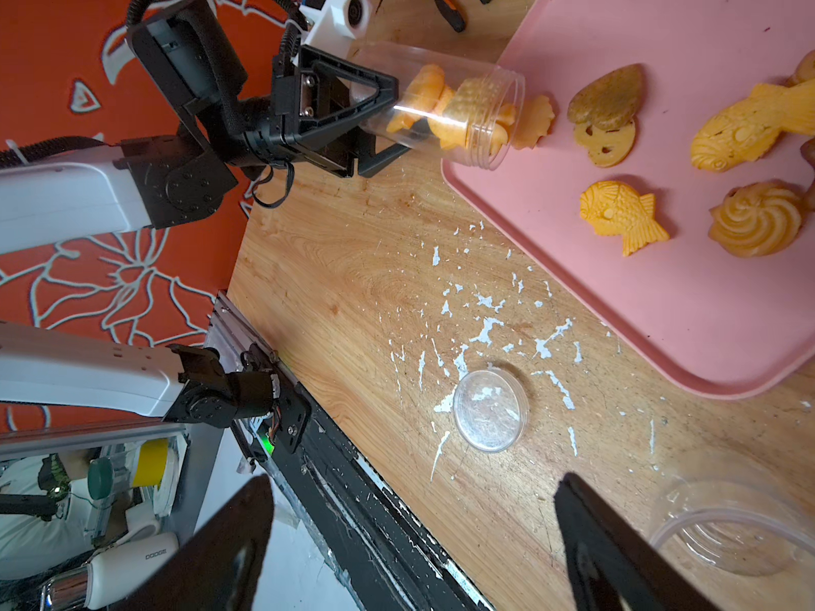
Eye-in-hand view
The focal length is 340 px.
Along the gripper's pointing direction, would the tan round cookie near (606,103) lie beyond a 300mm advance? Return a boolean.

false

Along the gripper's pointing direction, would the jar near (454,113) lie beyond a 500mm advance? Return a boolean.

false

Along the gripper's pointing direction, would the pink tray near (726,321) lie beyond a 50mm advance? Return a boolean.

true

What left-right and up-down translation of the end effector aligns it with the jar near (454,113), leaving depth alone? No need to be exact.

26mm to the right; 89mm up

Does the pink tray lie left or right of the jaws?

right

